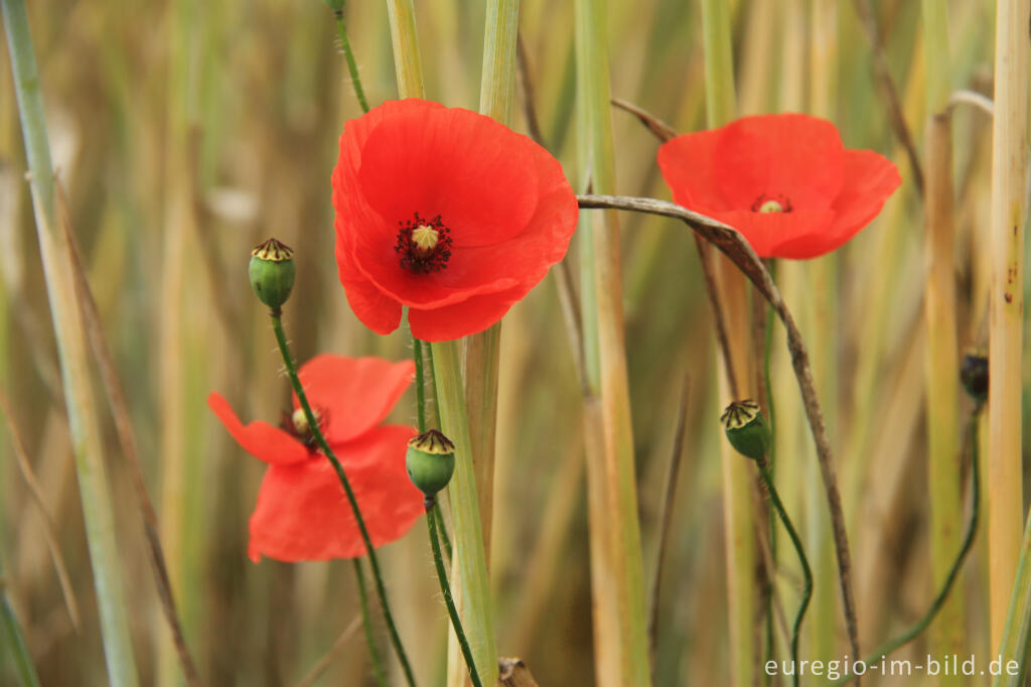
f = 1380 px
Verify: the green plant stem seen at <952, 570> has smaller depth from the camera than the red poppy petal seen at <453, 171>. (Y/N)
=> N
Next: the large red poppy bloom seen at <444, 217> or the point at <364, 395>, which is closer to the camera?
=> the large red poppy bloom seen at <444, 217>
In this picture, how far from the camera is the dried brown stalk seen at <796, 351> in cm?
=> about 32.6 centimetres
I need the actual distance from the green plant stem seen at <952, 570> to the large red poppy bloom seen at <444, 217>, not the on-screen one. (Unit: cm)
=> about 17.9 centimetres
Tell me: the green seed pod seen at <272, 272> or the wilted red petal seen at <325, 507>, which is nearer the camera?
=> the green seed pod
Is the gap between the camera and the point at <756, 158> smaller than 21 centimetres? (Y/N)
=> N
